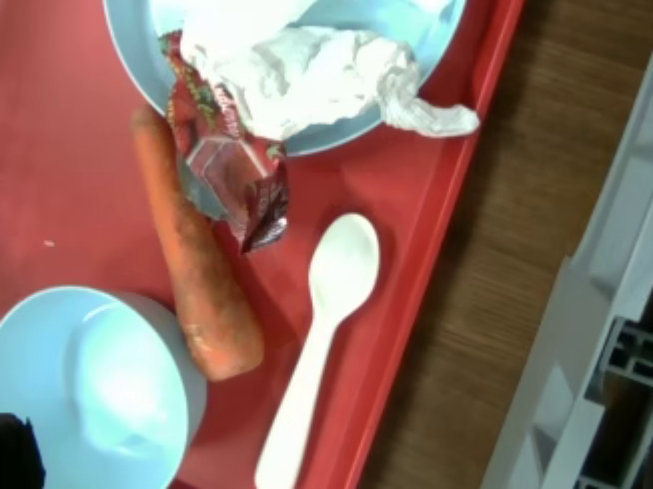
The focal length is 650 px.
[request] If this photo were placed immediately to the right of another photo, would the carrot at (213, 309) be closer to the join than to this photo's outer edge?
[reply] yes
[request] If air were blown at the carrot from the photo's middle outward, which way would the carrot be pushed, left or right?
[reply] left
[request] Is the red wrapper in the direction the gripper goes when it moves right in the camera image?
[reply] no
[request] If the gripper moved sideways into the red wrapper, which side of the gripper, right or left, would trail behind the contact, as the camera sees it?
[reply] right
